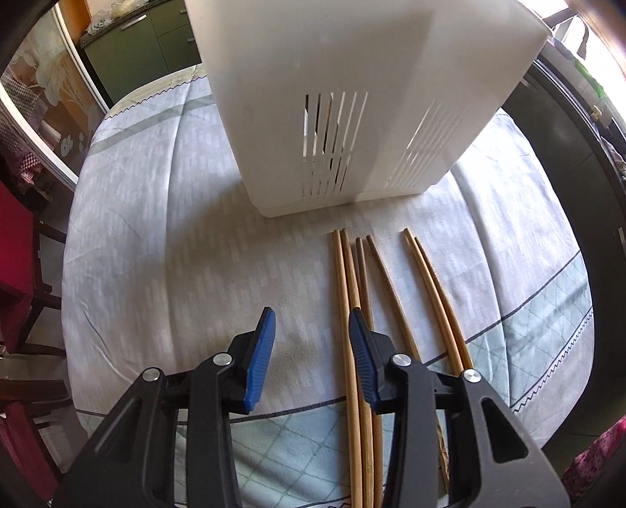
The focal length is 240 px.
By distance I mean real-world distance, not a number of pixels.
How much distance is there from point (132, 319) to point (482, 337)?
259 millimetres

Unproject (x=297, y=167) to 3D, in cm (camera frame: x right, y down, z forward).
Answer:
(-0.6, -4.3, 11.1)

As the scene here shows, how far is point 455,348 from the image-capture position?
0.443 feet

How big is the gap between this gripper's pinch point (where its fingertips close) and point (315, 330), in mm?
15

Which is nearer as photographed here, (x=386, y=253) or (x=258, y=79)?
(x=258, y=79)

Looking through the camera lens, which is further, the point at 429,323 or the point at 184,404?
the point at 429,323

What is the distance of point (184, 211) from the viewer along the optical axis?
16.1 cm

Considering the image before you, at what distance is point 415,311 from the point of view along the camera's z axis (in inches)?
5.78

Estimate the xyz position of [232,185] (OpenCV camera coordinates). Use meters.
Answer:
(-0.058, -0.053, 0.169)

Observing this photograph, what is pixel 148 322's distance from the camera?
135mm

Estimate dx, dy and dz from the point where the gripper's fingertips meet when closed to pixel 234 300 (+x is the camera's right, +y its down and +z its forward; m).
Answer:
(-0.048, -0.007, 0.013)

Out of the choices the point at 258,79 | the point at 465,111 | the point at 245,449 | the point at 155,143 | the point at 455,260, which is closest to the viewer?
the point at 258,79

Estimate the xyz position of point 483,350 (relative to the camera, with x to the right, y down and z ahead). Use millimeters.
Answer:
(131, 72, 138)

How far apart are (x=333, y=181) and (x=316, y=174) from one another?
1.4 centimetres

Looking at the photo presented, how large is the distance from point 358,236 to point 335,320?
0.188 ft

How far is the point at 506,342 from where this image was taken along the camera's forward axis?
140 mm

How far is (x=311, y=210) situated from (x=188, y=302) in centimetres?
10.4

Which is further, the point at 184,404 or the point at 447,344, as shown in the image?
the point at 447,344

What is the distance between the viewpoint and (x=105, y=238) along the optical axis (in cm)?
15.2

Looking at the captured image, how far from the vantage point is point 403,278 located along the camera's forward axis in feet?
0.502

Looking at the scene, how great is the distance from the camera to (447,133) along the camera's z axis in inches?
3.87

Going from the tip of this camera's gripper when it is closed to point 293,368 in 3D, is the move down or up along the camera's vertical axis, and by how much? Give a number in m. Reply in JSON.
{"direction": "down", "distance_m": 0.033}

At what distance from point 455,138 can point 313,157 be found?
0.264 feet

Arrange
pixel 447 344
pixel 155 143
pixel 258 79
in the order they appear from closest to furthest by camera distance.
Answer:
pixel 258 79 < pixel 447 344 < pixel 155 143

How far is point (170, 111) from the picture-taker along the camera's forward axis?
0.198 m

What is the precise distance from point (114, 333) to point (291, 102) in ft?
0.625

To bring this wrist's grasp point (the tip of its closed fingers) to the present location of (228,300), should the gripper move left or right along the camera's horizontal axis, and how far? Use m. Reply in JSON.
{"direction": "left", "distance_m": 0.052}
